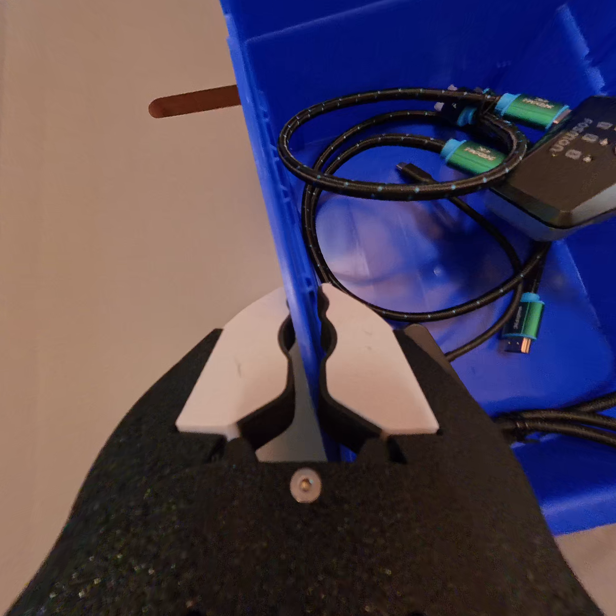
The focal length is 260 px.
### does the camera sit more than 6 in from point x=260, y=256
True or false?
True.

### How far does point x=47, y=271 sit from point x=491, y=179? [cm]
31.8

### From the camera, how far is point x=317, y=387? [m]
0.101

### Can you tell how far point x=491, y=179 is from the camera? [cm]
12.0

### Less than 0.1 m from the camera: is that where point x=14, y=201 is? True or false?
False.

